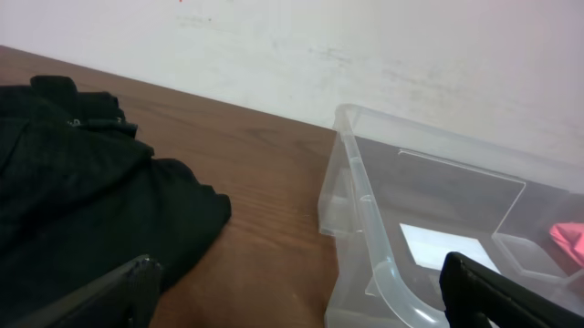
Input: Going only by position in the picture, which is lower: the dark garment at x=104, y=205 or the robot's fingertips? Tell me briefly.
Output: In the picture, the robot's fingertips appear lower than the dark garment at x=104, y=205.
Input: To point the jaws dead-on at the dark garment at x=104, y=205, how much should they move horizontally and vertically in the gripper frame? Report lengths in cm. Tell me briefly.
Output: Go 15.8 cm left and 6.7 cm down.
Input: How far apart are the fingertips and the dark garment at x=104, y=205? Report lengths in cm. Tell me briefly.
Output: 21.9 cm in a straight line.
